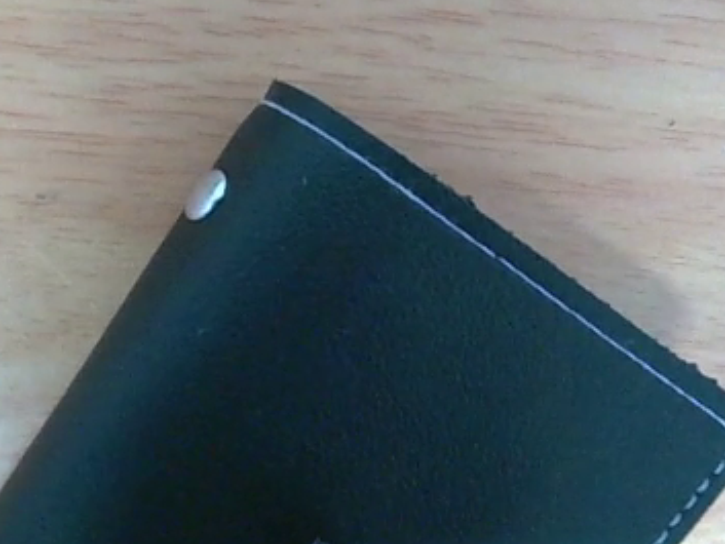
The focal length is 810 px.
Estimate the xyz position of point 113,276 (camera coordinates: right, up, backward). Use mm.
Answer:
(-32, -1, -103)

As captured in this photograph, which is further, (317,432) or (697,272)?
(697,272)

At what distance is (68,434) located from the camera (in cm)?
9.3

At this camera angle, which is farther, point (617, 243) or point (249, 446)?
point (617, 243)

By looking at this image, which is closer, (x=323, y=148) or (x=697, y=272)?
(x=323, y=148)

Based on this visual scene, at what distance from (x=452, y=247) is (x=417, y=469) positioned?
0.089 feet

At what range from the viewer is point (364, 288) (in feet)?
0.305

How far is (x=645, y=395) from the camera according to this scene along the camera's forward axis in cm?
10.2

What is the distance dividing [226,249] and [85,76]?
29 millimetres

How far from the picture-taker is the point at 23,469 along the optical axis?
9.6cm

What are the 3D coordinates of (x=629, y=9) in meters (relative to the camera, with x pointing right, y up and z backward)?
(0.037, 0.036, -0.115)

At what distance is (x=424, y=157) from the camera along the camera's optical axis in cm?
11.1

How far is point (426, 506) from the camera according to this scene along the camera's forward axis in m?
0.098

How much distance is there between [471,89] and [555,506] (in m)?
0.056

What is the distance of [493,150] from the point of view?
0.113 m

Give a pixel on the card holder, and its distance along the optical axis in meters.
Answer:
(352, 395), 0.095 meters

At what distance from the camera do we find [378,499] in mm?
97

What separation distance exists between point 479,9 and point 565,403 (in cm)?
5.3
